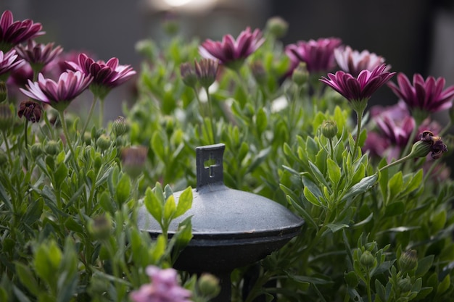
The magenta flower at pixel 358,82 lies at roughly 632 millimetres from the camera.
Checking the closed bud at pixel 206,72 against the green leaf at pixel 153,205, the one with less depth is the green leaf.
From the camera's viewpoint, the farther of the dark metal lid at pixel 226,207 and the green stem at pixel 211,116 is the green stem.
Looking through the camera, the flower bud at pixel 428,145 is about 647 millimetres away.
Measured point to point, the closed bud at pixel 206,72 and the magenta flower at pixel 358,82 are 149 millimetres apart.
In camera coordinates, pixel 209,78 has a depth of 730 millimetres.
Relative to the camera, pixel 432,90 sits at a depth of 720 millimetres.
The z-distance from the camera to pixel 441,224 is 766 millimetres.
